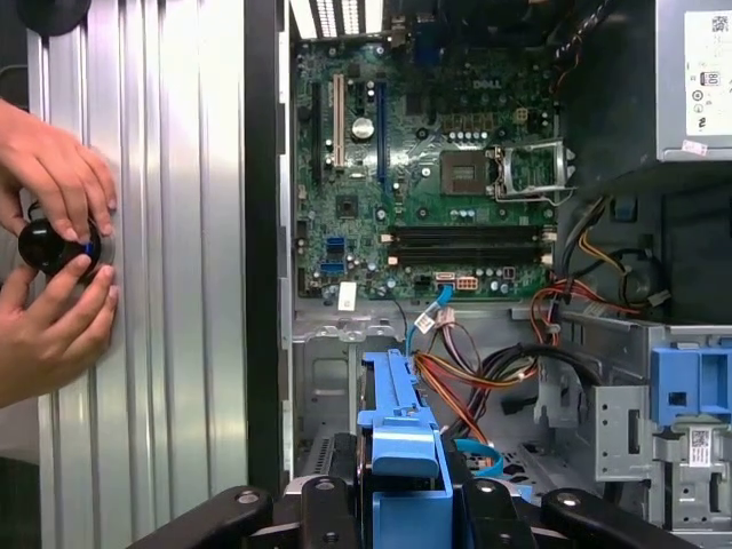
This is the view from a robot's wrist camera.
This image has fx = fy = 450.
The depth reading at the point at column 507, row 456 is 42 centimeters.
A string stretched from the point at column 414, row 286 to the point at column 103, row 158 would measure 33 centimeters.
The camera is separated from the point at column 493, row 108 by 42 centimeters.
